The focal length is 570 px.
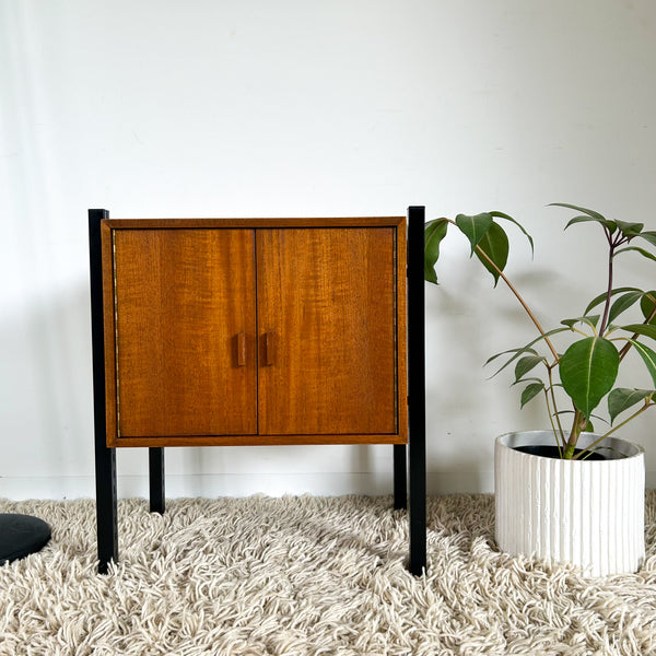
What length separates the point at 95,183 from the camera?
1.55 metres

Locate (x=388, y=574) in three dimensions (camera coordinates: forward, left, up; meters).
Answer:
(1.09, -0.12, -0.47)

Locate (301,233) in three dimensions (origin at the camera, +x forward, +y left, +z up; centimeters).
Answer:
(108, 5, 18)

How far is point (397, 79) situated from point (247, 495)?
1233 millimetres

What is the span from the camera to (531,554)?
44.1 inches

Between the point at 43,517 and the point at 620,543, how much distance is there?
1.34 m

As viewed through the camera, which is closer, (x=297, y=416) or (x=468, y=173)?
(x=297, y=416)

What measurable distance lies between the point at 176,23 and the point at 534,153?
1032 millimetres

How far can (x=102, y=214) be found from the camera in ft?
3.55

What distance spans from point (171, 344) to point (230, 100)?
79 centimetres

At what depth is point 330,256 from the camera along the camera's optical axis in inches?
42.8

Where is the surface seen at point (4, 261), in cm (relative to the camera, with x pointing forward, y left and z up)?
(156, 89, 18)

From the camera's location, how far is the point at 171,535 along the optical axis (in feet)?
4.27

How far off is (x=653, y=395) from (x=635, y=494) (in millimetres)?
210

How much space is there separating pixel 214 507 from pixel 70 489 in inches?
17.9

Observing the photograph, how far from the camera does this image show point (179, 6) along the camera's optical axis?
1519mm

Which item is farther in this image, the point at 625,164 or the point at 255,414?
the point at 625,164

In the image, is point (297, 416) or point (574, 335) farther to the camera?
point (574, 335)

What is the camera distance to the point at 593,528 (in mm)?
1100

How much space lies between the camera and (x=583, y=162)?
1.56m

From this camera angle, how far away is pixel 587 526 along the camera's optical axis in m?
1.10
